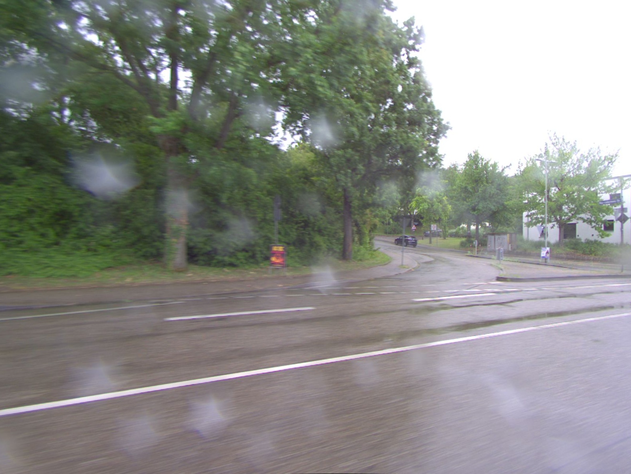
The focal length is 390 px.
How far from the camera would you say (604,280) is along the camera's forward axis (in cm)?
1493

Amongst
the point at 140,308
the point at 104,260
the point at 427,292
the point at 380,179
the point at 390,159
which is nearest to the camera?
the point at 427,292

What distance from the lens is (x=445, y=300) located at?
30.8 feet

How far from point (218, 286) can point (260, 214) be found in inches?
265

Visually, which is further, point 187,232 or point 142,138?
point 142,138

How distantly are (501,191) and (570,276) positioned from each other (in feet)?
119

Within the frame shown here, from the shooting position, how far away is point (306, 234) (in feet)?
72.2

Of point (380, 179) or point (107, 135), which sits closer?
point (107, 135)

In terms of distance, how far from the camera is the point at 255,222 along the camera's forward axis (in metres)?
18.9

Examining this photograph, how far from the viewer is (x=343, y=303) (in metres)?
8.74

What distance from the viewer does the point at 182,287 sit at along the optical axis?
39.9 ft

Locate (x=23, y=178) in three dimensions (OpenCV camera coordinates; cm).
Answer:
(-1007, -193, 1417)

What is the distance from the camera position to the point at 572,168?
42.0 m

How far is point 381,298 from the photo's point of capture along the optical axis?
9.70 metres

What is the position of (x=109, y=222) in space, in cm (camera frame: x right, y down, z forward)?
(-886, -62, 1737)

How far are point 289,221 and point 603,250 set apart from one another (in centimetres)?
3866

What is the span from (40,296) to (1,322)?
4.76 meters

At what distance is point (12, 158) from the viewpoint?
14.3 m

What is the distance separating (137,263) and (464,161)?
151ft

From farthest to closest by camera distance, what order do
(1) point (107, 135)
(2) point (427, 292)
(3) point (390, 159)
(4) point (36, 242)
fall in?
(3) point (390, 159)
(1) point (107, 135)
(4) point (36, 242)
(2) point (427, 292)

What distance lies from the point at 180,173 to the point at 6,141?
6.44 meters

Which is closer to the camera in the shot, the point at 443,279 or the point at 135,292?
the point at 135,292

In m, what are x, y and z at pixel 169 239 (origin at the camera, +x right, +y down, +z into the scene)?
(-5.35, 0.10, 14.74)
